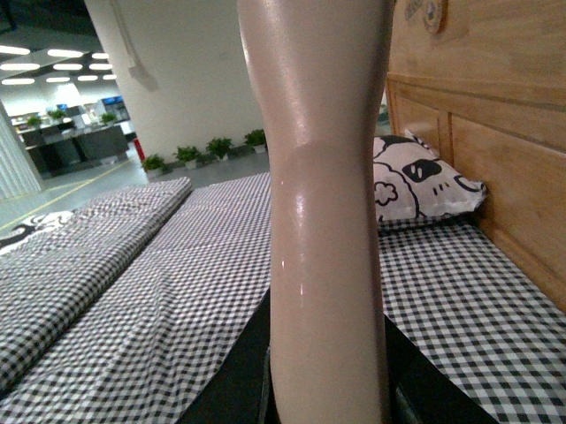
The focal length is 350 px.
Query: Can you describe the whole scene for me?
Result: A smooth, pale pinkish-beige object stands upright in front of the camera, with a bed-like surface covered in black and white checked fabric behind it. A white pillow with a black cartoon face rests against a wooden panel on the right. Further back there is a row of green potted plants along a pale wall, and a large indoor space with bright ceiling lights on the left.
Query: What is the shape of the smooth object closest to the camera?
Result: It is a long, rounded shape that narrows in the middle and widens again.
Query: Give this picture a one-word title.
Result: Bedding
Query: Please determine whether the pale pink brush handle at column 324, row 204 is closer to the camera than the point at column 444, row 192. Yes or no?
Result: yes
